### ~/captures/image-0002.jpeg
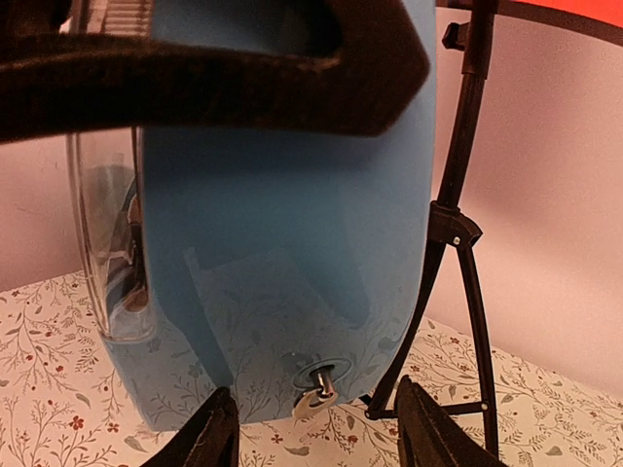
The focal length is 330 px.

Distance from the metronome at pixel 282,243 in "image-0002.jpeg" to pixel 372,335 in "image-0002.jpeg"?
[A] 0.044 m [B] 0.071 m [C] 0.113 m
A
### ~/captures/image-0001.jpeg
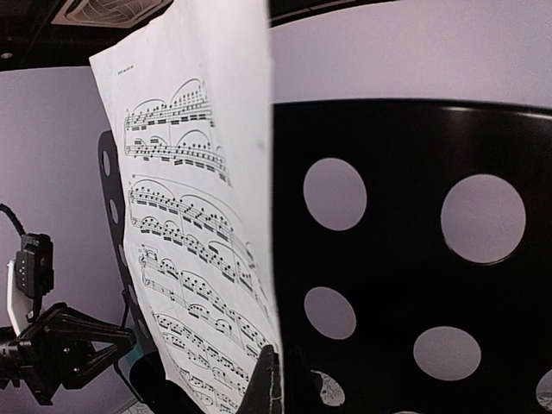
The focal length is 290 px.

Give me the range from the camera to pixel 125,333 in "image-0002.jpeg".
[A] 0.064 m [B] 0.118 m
A
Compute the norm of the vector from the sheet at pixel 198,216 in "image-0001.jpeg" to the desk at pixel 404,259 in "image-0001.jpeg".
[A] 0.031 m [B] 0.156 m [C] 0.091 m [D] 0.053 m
C
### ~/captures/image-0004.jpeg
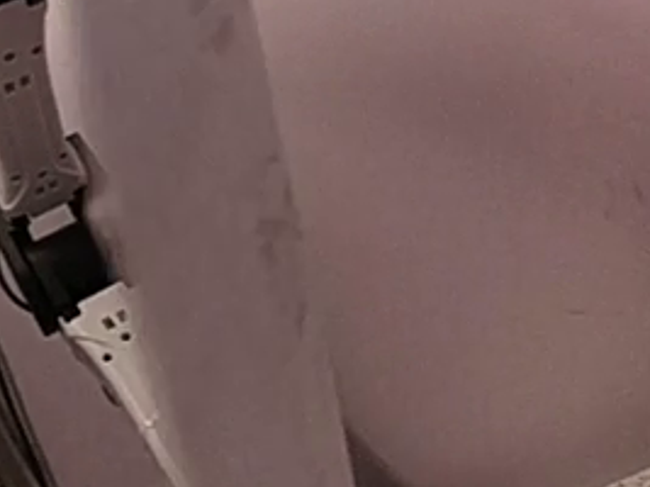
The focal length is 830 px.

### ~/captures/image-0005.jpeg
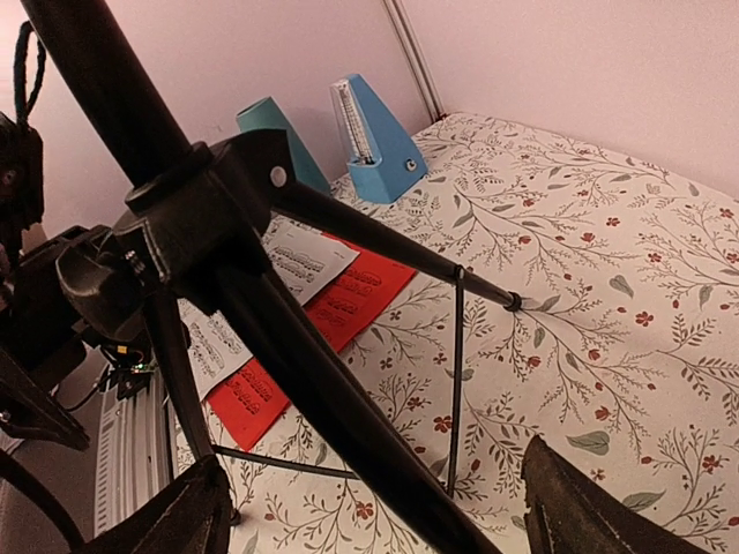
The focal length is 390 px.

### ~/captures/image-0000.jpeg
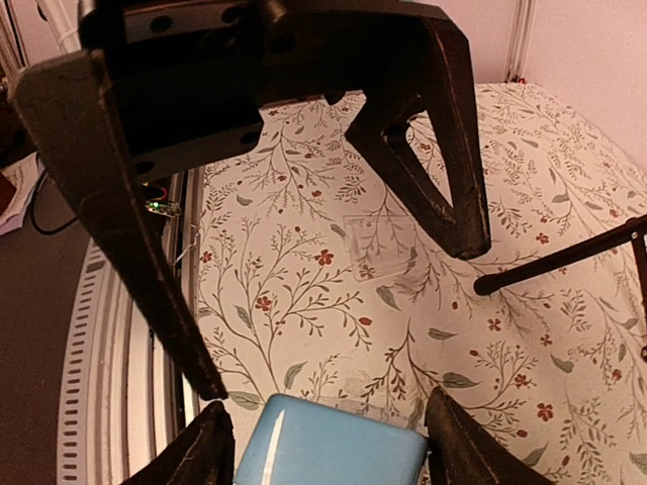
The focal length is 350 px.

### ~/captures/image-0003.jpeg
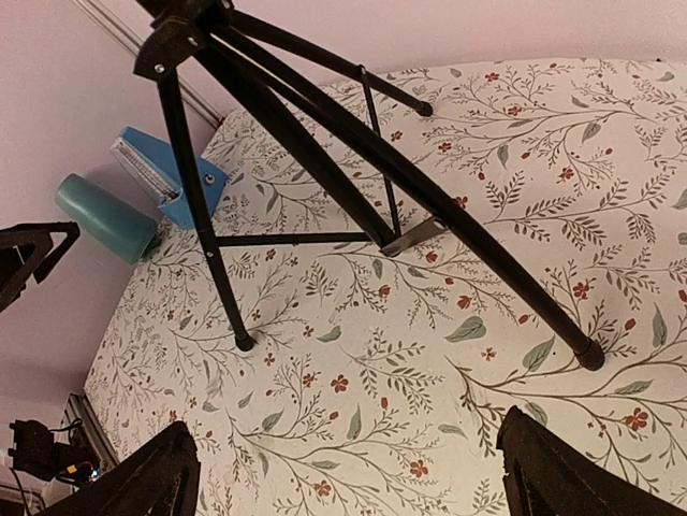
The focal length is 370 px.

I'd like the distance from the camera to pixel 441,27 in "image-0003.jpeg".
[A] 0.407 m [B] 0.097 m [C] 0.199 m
A
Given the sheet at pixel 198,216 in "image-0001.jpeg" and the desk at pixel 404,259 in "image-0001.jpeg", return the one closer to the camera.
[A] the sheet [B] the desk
B
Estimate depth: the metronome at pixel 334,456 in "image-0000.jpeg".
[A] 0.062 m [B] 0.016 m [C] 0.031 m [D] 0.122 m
A
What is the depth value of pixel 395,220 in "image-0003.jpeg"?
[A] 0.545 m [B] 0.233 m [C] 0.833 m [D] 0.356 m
D
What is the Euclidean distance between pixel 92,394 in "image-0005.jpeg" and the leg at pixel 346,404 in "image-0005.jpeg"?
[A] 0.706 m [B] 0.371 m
A
